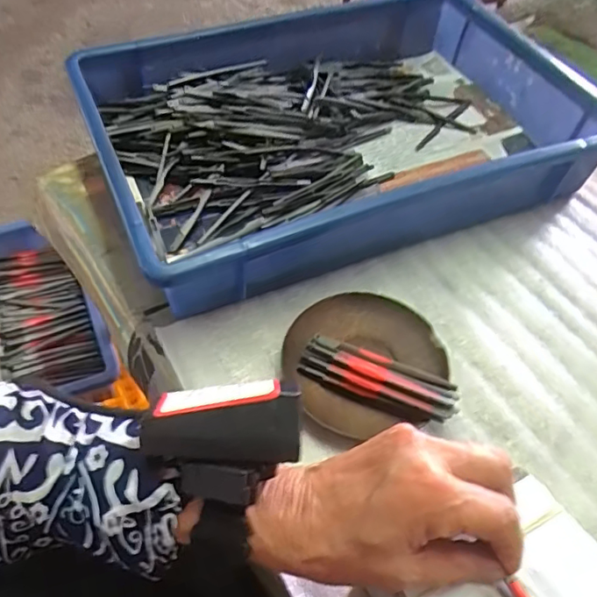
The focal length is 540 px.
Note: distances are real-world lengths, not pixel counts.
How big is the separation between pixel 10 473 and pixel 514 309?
1.211 feet

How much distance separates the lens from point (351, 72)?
0.582 metres

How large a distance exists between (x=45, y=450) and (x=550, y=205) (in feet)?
1.536

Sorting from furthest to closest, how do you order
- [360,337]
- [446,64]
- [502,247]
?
[446,64] → [502,247] → [360,337]

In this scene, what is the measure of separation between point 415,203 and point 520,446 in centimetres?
18.7

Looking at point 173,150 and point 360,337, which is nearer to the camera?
point 360,337

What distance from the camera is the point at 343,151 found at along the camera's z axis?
0.533m

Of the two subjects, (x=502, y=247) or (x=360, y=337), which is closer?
(x=360, y=337)

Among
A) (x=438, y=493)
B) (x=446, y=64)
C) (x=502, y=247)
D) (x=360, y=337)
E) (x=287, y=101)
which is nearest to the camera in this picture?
(x=438, y=493)

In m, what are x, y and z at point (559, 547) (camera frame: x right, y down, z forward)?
(0.130, 0.124, 0.273)

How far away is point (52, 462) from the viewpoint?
0.245 meters

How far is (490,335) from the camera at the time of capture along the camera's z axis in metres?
0.422

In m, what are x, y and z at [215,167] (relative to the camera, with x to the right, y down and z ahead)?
(-0.076, -0.118, 0.494)

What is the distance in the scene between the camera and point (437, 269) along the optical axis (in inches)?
17.96

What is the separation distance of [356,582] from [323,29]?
50.8 centimetres

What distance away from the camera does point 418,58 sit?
0.653m

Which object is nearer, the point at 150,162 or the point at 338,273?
the point at 338,273

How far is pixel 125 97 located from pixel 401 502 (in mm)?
456

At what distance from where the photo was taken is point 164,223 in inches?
18.40

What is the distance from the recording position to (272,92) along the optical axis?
1.747 feet

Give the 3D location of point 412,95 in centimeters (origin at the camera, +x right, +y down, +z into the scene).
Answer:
(12.1, -21.6, 59.5)

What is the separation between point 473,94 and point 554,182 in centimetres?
18.4

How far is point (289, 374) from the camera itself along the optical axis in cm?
38.8
